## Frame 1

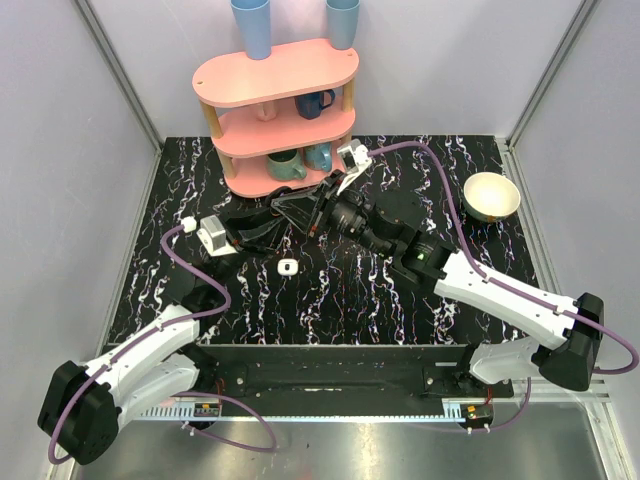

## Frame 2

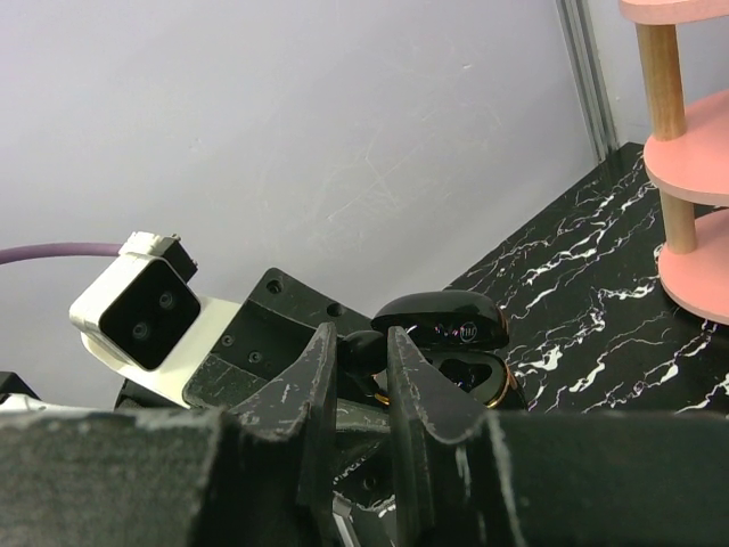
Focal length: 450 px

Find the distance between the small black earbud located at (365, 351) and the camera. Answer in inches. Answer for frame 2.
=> 6 inches.
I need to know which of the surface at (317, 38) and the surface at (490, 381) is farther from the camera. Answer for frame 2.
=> The surface at (317, 38).
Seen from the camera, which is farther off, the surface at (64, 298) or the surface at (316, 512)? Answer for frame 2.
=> The surface at (64, 298).
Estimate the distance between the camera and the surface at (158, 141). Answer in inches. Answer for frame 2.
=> 22 inches.
